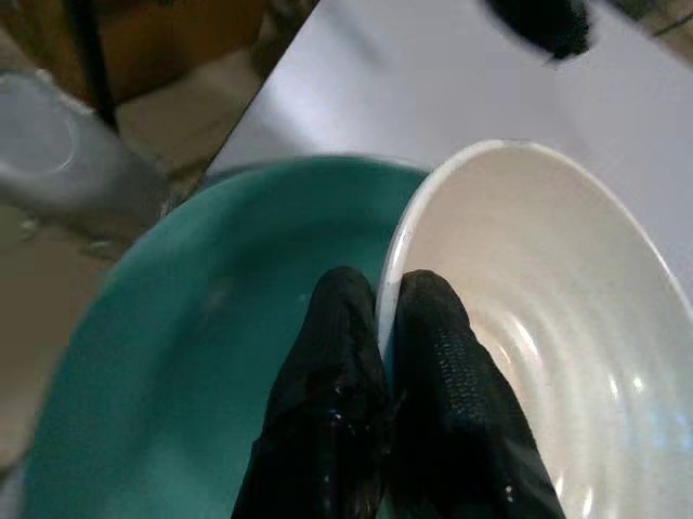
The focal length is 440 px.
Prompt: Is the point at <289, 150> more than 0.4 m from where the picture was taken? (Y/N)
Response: N

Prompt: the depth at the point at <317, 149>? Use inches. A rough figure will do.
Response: about 10 in

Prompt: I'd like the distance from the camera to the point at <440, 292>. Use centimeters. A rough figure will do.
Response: about 8 cm

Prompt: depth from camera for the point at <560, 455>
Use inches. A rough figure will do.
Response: about 6 in

